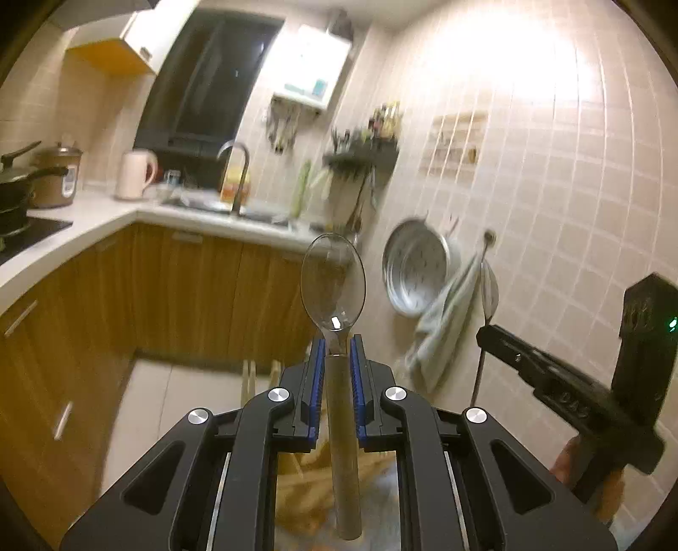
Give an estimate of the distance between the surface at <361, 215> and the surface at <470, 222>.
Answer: 57.4 cm
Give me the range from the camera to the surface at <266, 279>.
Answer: 115.8 cm
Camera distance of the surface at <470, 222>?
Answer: 63.6 cm
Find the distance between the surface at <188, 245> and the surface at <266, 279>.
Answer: 39.0 cm
